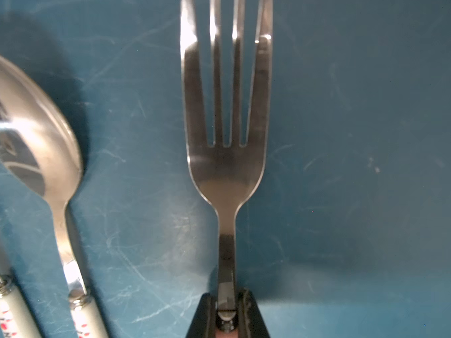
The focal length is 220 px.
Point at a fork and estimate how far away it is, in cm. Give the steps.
Position in the image: (226, 167)
Edges: (187, 157), (265, 157)
Size in the image = 265 - 187 = 78 px
True size ≈ 2.7 cm
Distance = focal length × true size / size in the image = 220 × 2.7 / 78 = 7.6 cm
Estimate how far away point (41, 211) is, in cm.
9.7
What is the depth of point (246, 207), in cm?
8.7
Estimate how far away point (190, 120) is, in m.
0.076
